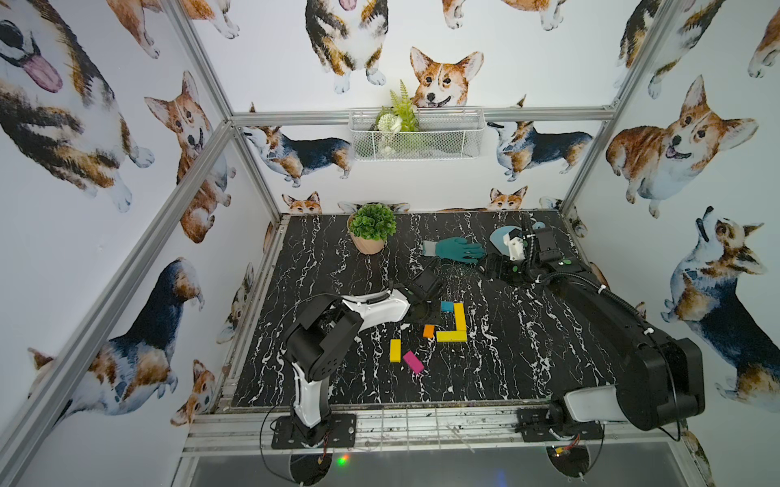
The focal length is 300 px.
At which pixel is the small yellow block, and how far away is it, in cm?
(395, 344), 88.6 cm
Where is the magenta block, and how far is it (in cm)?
(412, 360), 86.0 cm
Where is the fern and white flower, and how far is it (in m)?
(397, 124), 0.831 m
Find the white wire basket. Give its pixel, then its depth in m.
(442, 133), 0.860 m
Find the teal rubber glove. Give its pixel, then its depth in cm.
(459, 248), 111.4 cm
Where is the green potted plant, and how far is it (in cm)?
(369, 225), 97.7 cm
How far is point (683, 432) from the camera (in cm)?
75.4
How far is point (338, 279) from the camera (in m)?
1.042
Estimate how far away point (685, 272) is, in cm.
75.2
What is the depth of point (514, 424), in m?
0.774
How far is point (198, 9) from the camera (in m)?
0.742
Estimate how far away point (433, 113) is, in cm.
93.4
